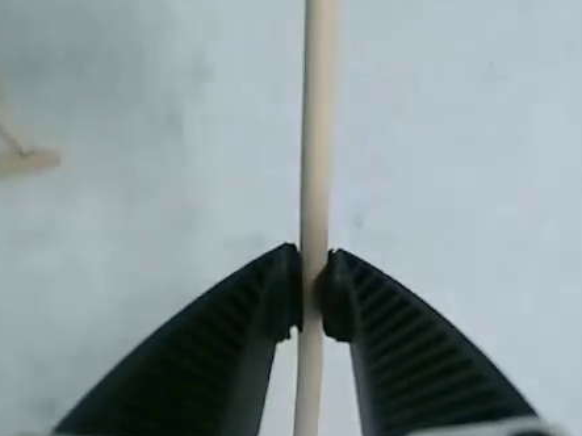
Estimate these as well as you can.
* **camera depth of point (54, 1):** 20.3cm
* **sensor-to-point (70, 213) distance:** 22.3cm
* **depth of point (259, 125):** 21.5cm
* **farther item, point (166, 96) vs point (76, 419):** Point (166, 96)
* **d(point (259, 125), point (54, 1)):** 7.9cm
